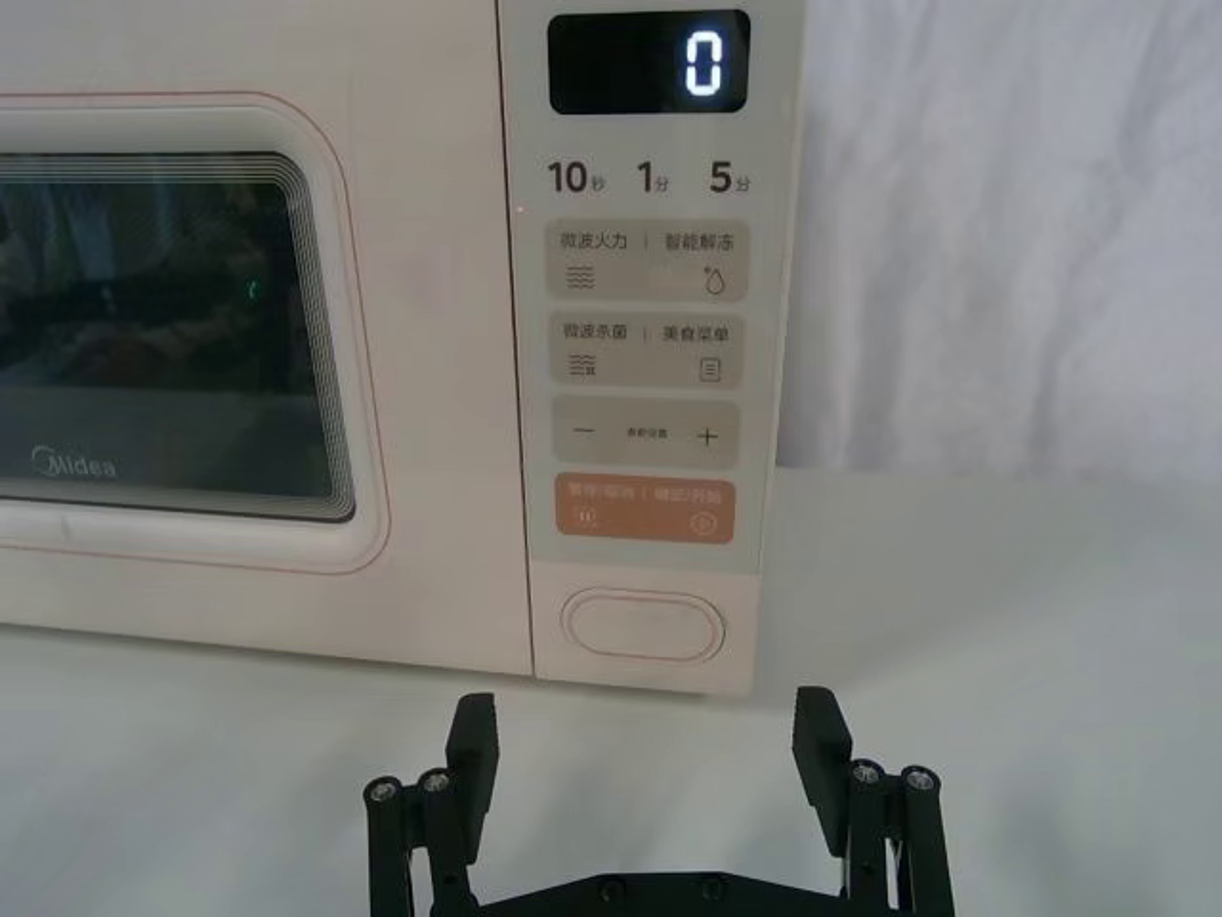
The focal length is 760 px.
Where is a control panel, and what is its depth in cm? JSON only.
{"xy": [648, 365], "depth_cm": 22.7}
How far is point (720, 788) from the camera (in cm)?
25.3
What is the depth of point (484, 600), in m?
0.271
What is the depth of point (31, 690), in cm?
29.3
